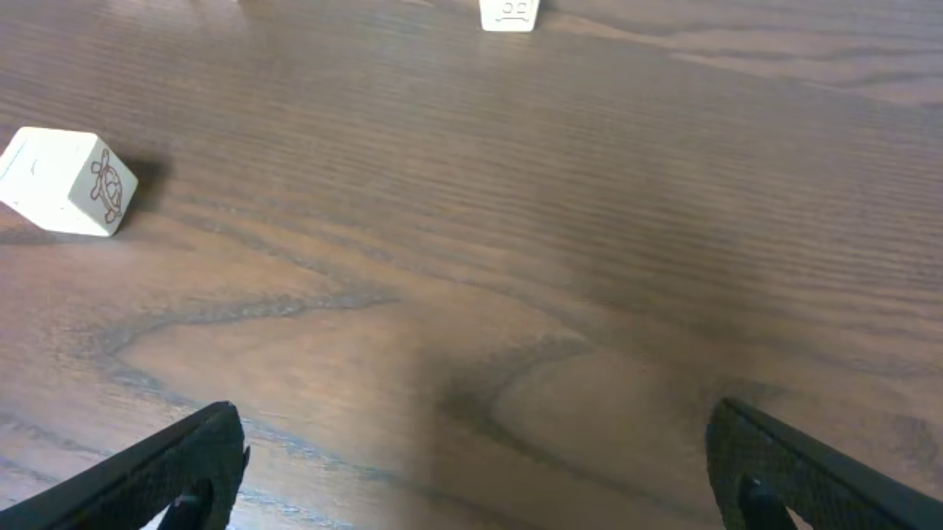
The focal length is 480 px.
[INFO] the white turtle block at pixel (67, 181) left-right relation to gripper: left
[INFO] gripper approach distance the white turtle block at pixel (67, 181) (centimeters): 9.9
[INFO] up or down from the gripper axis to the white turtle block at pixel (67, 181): up
